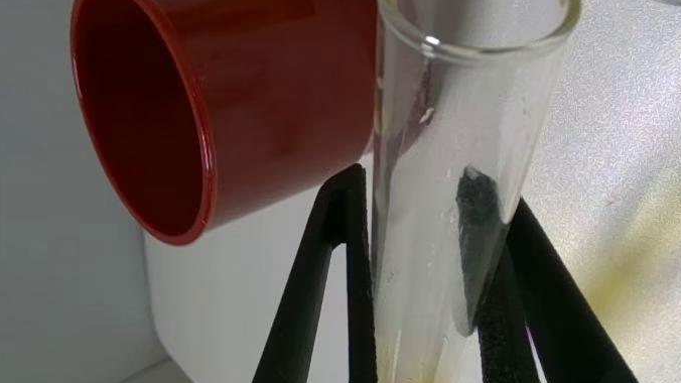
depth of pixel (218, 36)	0.176 metres
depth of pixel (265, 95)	0.183 metres
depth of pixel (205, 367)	0.478 metres
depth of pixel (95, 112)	0.226 metres
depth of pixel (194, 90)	0.167 metres
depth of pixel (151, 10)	0.169 metres
